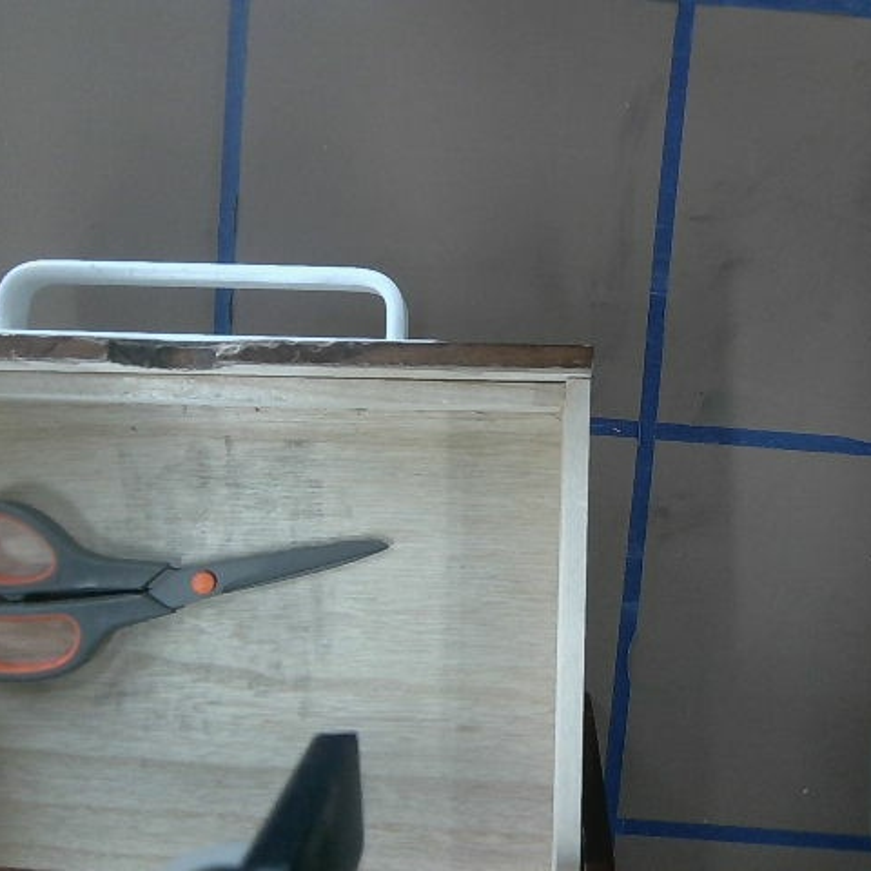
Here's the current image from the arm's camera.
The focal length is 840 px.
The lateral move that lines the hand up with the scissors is 22.0 cm to the left.
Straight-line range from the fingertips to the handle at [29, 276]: 31.3 cm.
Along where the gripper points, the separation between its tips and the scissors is 19.9 cm.
